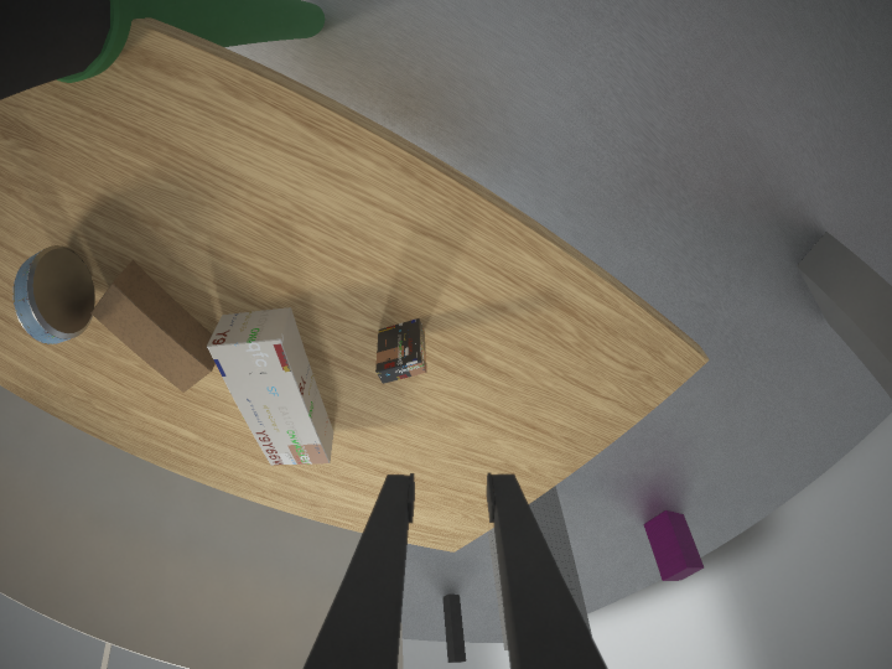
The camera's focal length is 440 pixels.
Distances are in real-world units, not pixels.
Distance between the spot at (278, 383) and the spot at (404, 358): 12 centimeters
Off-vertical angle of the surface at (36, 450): 0°
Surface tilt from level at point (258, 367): 0°
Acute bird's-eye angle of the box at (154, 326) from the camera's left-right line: 58°
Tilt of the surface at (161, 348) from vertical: 90°
